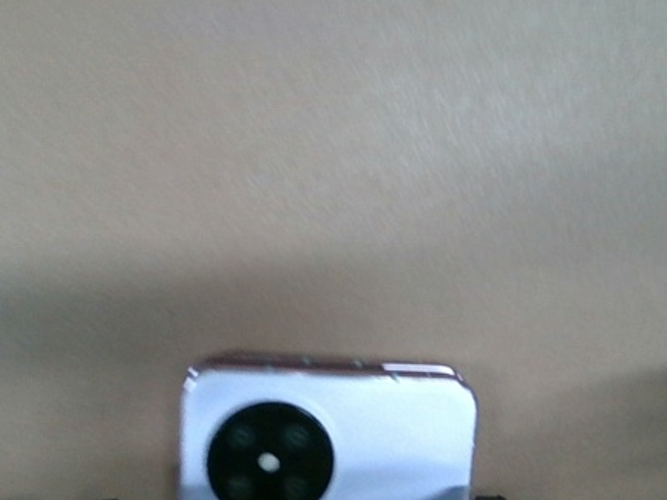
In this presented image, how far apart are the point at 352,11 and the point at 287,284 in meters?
0.071

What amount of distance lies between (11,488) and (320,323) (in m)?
0.093

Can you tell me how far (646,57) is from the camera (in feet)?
0.516

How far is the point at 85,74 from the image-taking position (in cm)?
15.1

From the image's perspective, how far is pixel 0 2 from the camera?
149mm

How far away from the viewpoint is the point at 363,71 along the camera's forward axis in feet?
0.506

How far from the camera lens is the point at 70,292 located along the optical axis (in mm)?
153

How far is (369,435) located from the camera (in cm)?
14.2

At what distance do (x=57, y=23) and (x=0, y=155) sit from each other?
35 millimetres

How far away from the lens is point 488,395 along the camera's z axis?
6.28 inches

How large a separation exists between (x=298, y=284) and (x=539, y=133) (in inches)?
2.91

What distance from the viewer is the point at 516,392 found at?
0.524ft

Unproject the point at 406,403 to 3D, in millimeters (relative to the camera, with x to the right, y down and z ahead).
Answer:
(18, 37, 142)

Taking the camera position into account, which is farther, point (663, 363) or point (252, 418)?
point (663, 363)

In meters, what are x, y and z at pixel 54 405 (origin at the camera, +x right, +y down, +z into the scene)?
(-0.073, 0.041, 0.154)

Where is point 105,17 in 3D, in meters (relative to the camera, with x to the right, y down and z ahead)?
(-0.056, -0.057, 0.151)

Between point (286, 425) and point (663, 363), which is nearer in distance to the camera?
point (286, 425)

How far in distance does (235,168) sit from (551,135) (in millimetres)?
82

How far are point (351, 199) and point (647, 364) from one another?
0.307ft

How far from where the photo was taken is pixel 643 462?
16.3cm
